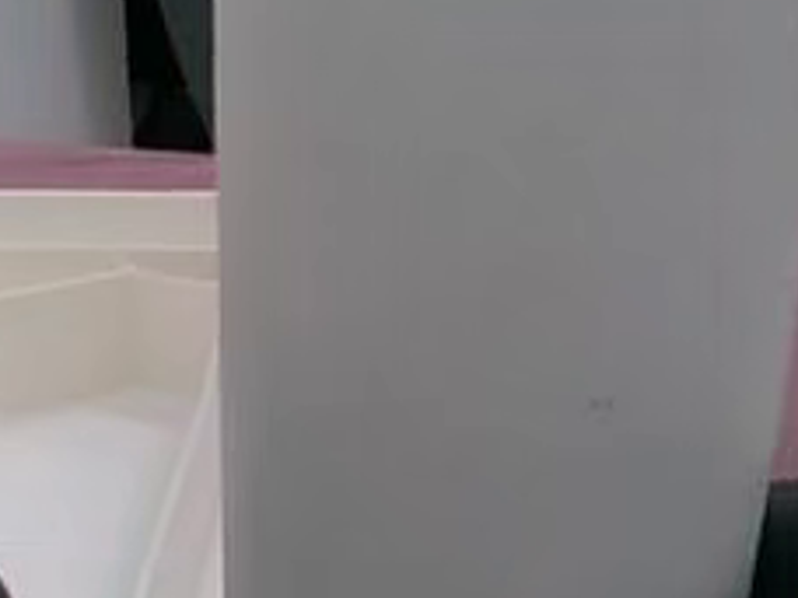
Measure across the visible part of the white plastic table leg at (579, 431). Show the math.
True size ≈ 3.3 cm
Opposite edges: (226, 422), (772, 437)
Size in the image = √((772 - 226)² + (437 - 422)²) = 546 px
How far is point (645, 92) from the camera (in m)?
0.08
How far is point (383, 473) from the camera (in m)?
0.08
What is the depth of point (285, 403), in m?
0.09
